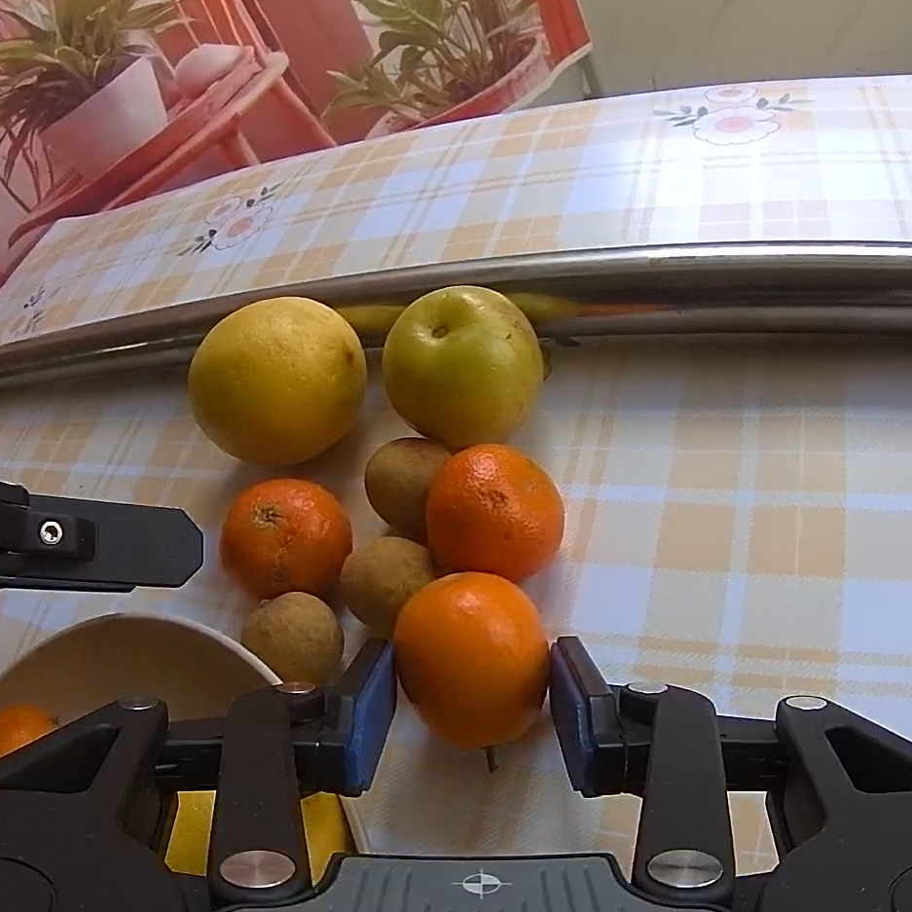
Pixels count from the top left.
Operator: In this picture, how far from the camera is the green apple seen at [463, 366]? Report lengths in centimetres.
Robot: 19.3
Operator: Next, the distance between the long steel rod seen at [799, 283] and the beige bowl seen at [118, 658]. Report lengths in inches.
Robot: 9.1
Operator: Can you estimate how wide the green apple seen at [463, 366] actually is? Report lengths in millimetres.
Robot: 46
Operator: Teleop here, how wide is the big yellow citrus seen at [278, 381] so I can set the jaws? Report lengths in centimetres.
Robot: 6.0
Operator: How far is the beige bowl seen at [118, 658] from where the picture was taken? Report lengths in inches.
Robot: 8.0
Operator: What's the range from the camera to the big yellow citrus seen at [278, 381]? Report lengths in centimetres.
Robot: 21.2
